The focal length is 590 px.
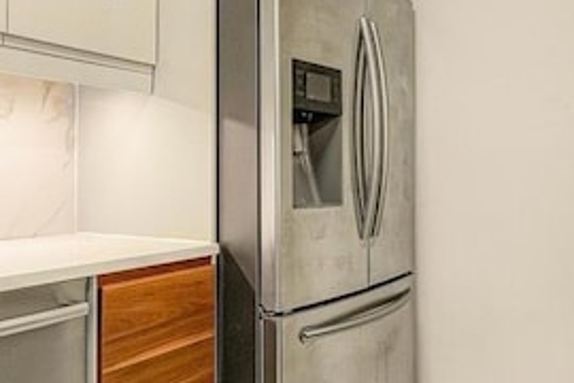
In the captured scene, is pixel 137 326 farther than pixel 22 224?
No

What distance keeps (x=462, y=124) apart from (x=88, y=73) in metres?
1.40

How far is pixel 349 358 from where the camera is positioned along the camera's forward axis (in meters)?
1.89

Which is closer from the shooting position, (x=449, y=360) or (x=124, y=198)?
(x=124, y=198)

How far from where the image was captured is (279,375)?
1.65 metres

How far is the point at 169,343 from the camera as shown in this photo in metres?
1.56

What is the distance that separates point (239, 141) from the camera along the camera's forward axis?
5.57 ft

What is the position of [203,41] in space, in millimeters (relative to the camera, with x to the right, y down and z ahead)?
(-242, -445, 1744)

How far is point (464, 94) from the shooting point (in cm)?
229

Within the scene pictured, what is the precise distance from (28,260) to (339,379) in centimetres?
97

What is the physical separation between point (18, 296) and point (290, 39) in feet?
3.11

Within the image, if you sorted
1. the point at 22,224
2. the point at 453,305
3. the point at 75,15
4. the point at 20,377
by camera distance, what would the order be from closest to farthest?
the point at 20,377 < the point at 75,15 < the point at 22,224 < the point at 453,305

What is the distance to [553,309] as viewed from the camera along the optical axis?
212cm

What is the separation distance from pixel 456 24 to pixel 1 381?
76.9 inches

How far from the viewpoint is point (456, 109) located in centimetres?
231

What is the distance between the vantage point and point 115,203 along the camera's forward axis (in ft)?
6.43

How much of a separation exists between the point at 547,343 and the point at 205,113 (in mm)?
1496

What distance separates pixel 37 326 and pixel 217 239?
0.59 meters

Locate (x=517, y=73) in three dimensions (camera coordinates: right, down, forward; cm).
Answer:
(88, -45, 217)

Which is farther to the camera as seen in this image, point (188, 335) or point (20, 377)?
point (188, 335)

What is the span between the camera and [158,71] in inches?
73.3

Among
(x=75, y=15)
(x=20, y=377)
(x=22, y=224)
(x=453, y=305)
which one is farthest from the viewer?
(x=453, y=305)

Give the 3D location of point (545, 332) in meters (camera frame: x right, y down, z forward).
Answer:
(0.97, 0.52, 2.14)
